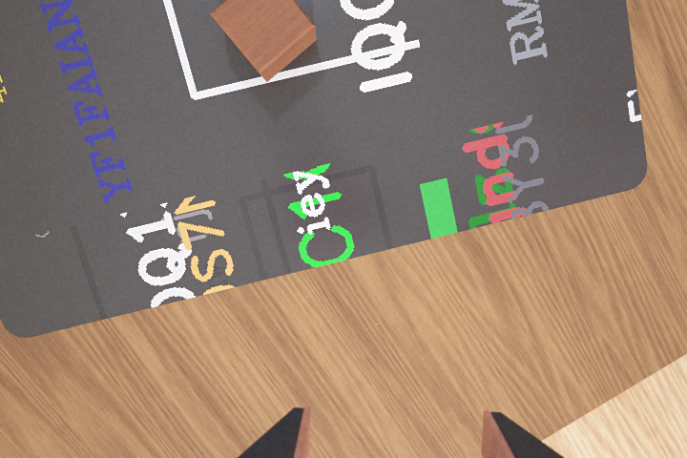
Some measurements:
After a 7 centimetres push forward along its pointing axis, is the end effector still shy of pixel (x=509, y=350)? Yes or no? Yes
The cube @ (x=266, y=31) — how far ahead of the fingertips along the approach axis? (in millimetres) 109 millimetres
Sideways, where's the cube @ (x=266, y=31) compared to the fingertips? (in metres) Left 0.045 metres
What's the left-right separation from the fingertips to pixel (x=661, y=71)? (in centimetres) Right 14.3 centimetres
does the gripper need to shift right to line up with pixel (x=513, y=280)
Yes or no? Yes
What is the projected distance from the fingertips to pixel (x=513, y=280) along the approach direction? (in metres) 0.152 metres
